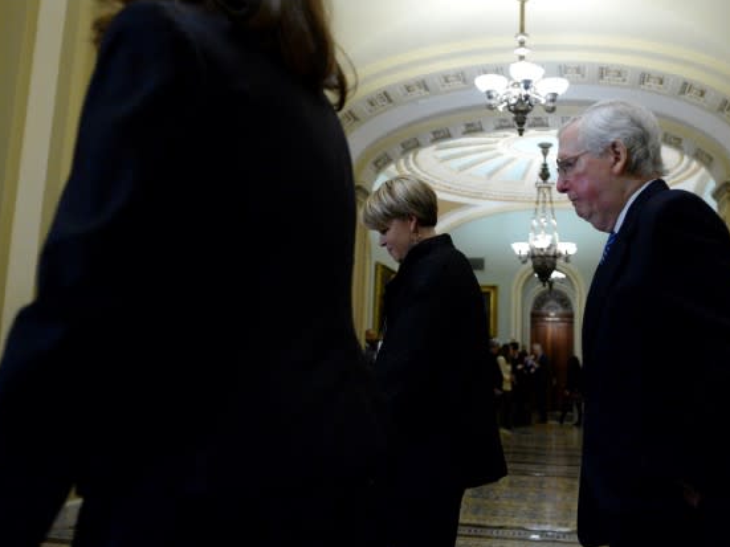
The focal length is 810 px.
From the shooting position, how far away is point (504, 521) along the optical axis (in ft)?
18.1

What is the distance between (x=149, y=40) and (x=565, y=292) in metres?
19.8

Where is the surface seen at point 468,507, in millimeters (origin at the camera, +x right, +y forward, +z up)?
(779, 6063, -1759)

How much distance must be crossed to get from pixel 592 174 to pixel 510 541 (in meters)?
3.53

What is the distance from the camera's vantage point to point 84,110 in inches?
32.8

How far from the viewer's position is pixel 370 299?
14597mm

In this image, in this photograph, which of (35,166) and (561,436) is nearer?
(35,166)

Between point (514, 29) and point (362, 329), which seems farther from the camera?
point (362, 329)

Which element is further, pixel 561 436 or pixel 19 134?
pixel 561 436

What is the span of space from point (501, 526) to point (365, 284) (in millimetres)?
6242

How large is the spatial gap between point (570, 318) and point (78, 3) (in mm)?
16754

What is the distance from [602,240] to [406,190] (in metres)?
16.6

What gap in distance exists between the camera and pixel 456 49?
8683 millimetres

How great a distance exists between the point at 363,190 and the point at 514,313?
8.73 m

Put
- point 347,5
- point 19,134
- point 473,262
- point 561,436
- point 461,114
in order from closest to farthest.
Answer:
point 19,134 → point 347,5 → point 461,114 → point 561,436 → point 473,262

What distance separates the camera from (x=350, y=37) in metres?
8.30

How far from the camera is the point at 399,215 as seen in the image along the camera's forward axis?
7.86 ft

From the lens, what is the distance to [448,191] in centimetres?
1673

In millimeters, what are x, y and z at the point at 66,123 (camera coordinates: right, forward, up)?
(-1702, 4780, 861)

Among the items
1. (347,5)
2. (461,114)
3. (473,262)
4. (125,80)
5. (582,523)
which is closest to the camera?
(125,80)

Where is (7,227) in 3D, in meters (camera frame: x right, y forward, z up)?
(-1.95, 4.60, 0.26)

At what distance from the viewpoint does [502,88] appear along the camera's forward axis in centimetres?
770

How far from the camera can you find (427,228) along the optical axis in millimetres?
2422
